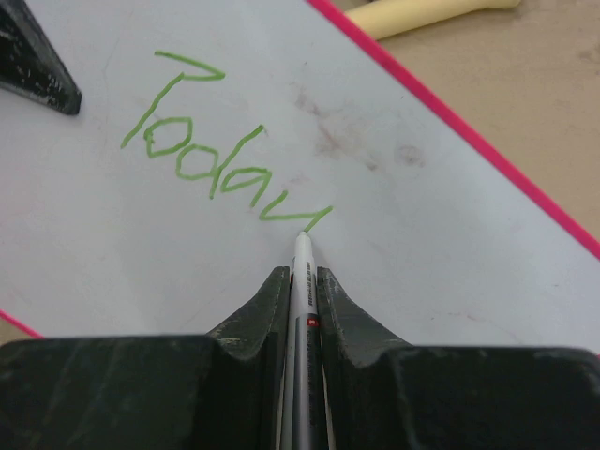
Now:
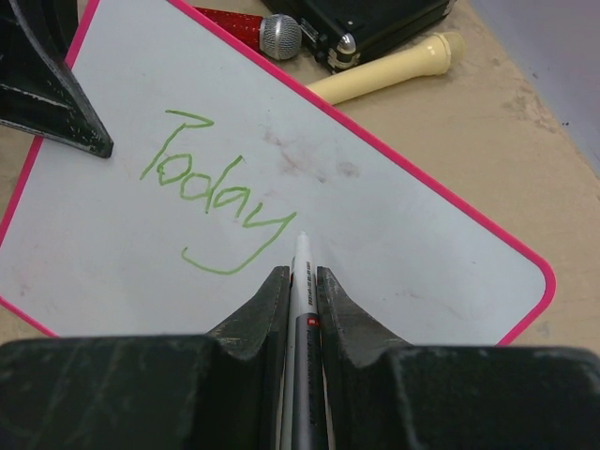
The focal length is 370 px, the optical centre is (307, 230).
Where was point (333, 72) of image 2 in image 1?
[374, 0]
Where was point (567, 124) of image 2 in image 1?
out of view
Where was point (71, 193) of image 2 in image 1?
[32, 158]
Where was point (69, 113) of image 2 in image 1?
[13, 47]
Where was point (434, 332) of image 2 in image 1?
hidden
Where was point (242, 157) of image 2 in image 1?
[263, 127]
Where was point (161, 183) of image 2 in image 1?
[150, 155]
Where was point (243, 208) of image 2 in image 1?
[261, 196]
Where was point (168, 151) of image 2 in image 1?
[159, 111]
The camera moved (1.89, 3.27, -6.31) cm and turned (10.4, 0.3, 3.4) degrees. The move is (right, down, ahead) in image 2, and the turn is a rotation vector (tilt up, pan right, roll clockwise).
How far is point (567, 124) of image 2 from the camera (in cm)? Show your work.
In image 1: out of view, so can't triangulate
Depth by eye ≈ 47.3 cm
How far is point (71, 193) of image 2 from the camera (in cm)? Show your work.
In image 1: (32, 158)
Lens distortion: small
With the camera's turn undone = (32, 158) rotated by (-10.4, -0.3, -3.4) degrees = (31, 242)
Shift in y = 242 - 193 = 49 px
Pixels from centre = 242 - 230 = 12 px
Depth = (focal length × move down - pixels from centre × move ahead) / shift = (370 × 3.27 - 12 × (-6.31)) / 49 = (1209.9 - (-75.72)) / 49 = 1285.62 / 49 = 26.2 cm
